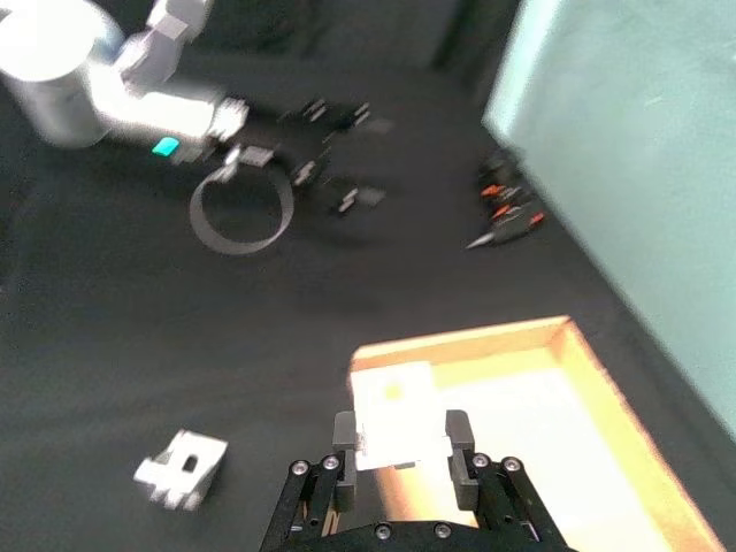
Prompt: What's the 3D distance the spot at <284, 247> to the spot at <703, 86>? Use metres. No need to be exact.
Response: 0.67 m

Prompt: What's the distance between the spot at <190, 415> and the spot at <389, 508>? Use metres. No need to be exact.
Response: 0.16 m

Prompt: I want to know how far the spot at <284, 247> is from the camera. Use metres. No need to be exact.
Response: 0.46 m

